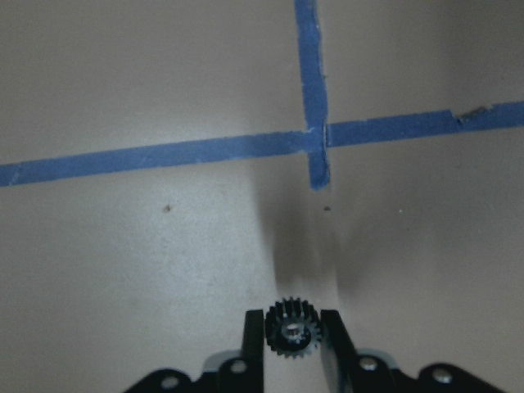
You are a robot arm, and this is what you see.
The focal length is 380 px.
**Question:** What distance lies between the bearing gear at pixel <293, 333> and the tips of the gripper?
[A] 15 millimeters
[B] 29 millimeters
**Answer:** [A] 15 millimeters

